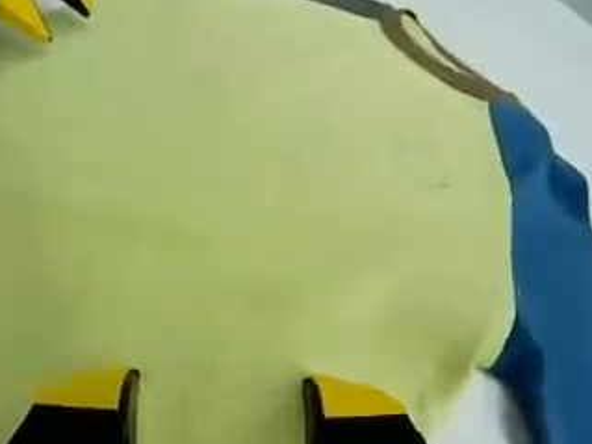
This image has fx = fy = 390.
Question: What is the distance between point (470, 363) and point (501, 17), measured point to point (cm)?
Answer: 46.3

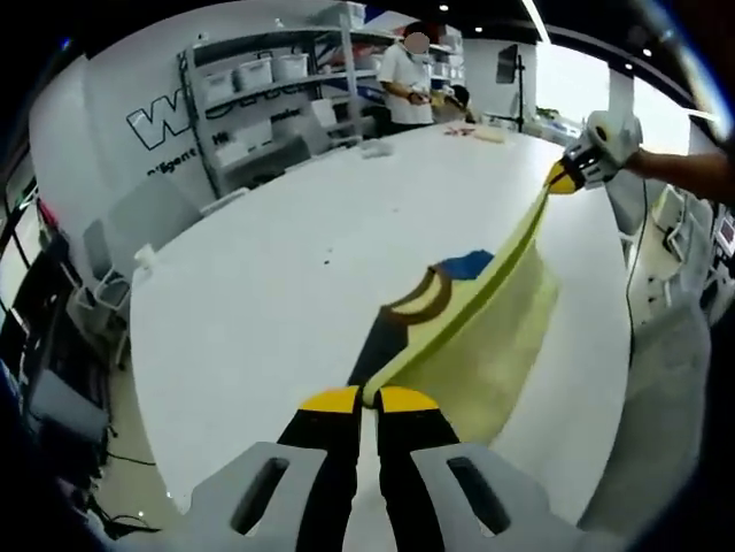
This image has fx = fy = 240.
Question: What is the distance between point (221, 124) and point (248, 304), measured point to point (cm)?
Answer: 235.9

